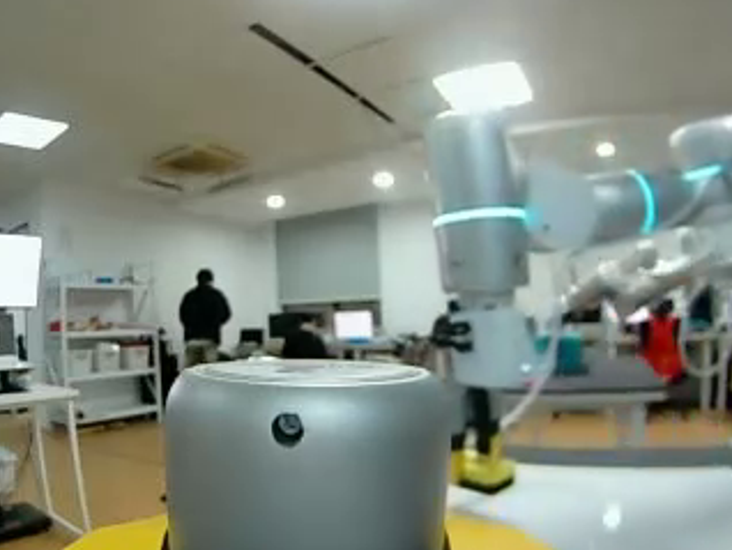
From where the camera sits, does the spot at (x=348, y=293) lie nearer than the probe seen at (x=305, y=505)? no
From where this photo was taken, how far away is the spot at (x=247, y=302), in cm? 627.8 cm
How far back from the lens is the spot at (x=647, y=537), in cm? 40.1 cm
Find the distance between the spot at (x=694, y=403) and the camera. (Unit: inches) 156.7 in
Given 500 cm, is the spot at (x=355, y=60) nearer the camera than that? yes
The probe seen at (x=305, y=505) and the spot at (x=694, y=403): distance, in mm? 5281 mm
